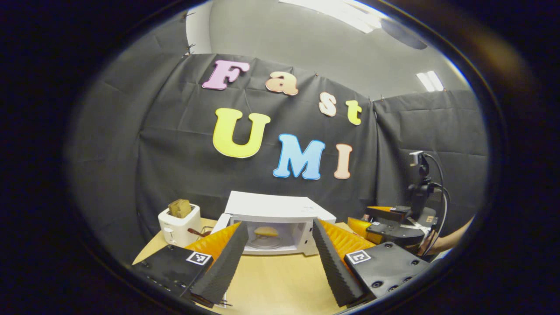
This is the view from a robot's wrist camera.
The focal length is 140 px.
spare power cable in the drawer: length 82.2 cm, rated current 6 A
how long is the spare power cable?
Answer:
82.2 cm
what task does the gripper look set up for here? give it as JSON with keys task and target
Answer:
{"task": "reach toward the open white appliance, likely to handle the food inside", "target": "food item in the white appliance"}
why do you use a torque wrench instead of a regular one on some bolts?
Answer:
It lets you tighten the bolt to a specified torque so it's neither too loose nor overtightened.
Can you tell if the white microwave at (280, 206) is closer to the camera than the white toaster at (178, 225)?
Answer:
No.
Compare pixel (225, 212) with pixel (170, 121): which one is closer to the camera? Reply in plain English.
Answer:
I'd say pixel (225, 212).
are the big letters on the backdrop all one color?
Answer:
no, several colors
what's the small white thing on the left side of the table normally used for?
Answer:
toasting bread
